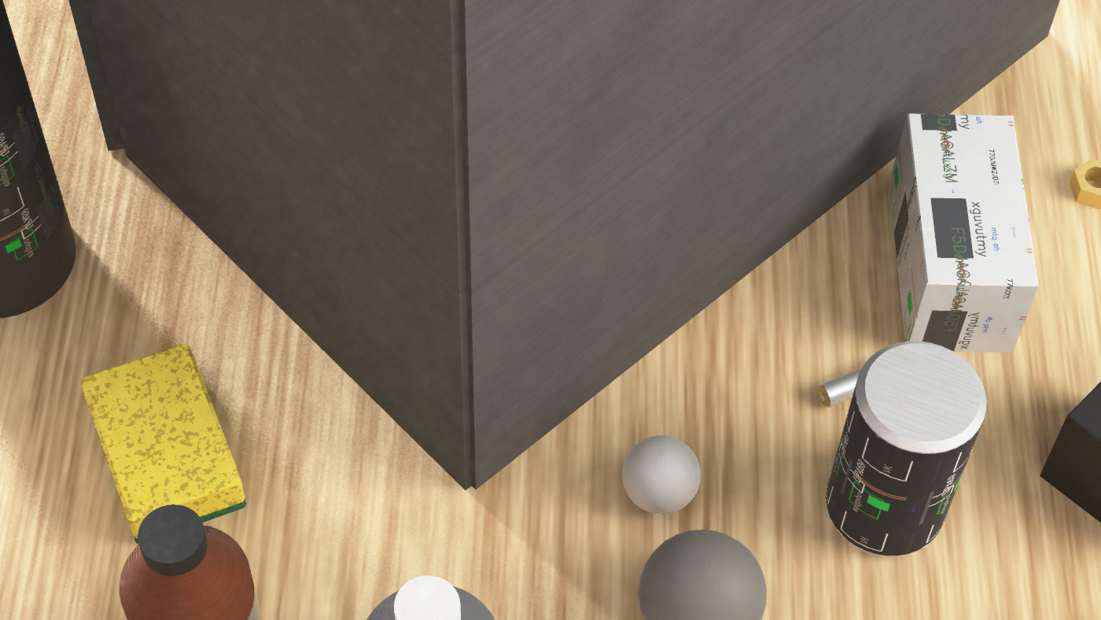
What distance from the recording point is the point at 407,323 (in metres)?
1.034

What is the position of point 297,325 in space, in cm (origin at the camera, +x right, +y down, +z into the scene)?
(-14.7, 0.9, 117.7)

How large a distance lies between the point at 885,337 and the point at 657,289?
0.153m

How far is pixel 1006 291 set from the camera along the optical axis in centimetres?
112.3

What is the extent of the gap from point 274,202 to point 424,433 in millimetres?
152

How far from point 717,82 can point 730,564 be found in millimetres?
243

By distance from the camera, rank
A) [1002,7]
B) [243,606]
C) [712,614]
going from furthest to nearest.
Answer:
1. [1002,7]
2. [712,614]
3. [243,606]

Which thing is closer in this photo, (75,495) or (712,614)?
(712,614)

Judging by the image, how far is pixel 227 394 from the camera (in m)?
1.150

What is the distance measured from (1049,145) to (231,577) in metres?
0.604

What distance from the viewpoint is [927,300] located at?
44.55 inches

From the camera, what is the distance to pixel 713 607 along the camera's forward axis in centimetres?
101.7

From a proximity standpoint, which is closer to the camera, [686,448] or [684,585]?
[684,585]

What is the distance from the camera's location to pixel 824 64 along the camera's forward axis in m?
1.082

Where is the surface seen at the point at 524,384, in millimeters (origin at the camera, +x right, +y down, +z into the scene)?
(-14, 40, 1073)

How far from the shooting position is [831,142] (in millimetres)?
1162

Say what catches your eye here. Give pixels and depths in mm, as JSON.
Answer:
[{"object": "sponge", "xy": [163, 437], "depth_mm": 1099}]

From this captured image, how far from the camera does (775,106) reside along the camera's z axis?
42.17 inches
